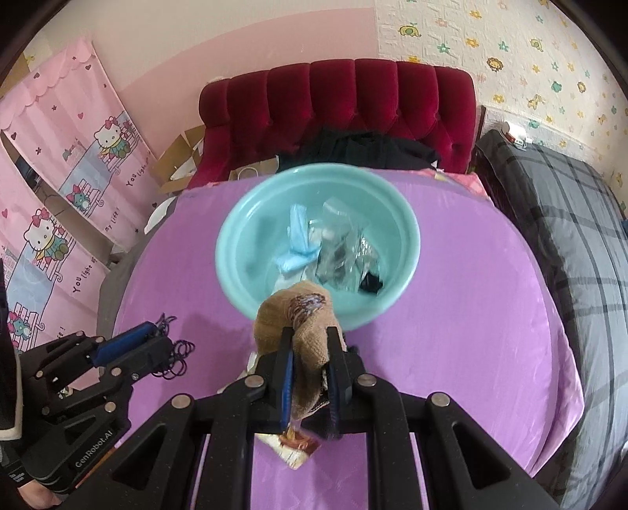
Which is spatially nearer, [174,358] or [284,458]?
[174,358]

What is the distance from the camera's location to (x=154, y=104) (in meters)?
0.91

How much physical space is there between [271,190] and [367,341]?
0.27 m

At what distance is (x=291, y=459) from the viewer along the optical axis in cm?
24.4

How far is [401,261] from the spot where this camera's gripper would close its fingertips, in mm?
195

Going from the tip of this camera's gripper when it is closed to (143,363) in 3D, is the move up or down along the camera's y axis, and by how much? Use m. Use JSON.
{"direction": "down", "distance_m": 0.021}

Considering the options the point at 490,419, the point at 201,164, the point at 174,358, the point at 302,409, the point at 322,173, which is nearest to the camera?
the point at 302,409

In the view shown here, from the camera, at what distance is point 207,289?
1.303ft

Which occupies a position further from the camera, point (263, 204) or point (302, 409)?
point (263, 204)

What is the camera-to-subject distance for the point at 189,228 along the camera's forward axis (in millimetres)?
472

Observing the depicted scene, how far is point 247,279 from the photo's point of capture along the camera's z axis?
33.8cm

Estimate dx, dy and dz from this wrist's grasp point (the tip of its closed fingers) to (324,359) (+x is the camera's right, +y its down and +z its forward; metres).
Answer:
(0.005, 0.001, -0.031)

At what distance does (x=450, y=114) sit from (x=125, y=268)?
1235 millimetres

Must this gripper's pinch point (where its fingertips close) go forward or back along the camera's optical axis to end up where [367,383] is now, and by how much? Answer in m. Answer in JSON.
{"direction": "back", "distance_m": 0.056}

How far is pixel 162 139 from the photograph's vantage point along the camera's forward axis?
3.710 ft

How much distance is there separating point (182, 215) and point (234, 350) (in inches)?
13.56

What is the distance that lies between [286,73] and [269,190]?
79.0 cm

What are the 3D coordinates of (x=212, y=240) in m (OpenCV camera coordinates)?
(-0.190, -0.062, 0.446)

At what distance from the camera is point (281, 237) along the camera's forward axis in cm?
41.2

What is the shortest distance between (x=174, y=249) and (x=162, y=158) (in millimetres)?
904

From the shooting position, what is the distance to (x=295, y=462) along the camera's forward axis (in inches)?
9.60

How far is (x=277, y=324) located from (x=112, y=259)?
5.667 feet

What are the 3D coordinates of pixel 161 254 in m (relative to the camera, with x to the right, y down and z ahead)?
(-0.320, -0.039, 0.451)

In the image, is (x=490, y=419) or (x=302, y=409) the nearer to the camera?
(x=302, y=409)

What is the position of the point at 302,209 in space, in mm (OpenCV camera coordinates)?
(-10, -94, 353)

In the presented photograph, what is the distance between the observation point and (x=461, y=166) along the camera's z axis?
0.89 meters

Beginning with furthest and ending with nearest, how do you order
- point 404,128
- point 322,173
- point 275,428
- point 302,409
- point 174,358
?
point 404,128, point 322,173, point 174,358, point 302,409, point 275,428
